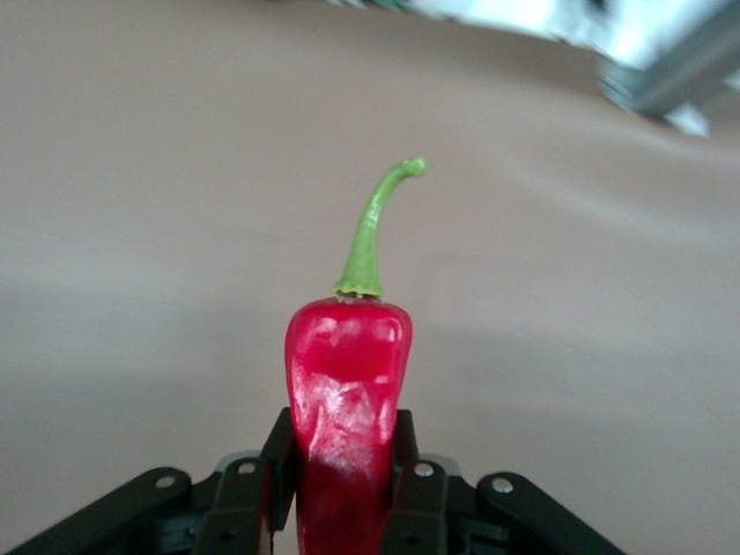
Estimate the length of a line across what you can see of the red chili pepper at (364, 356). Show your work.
Real size: about 3.5 cm
Edges: (285, 351), (407, 359)
Size in the image = sqrt((407 - 285)^2 + (359 - 351)^2) = 122 px
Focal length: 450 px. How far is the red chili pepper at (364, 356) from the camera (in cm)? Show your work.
Distance from the camera = focal length * real size / size in the image = 450 * 3.5 / 122 = 12.9 cm
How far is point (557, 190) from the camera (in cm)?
31.4
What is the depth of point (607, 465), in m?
0.294
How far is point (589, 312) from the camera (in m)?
0.305
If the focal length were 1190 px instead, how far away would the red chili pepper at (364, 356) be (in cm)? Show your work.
Distance from the camera = focal length * real size / size in the image = 1190 * 3.5 / 122 = 34.1 cm
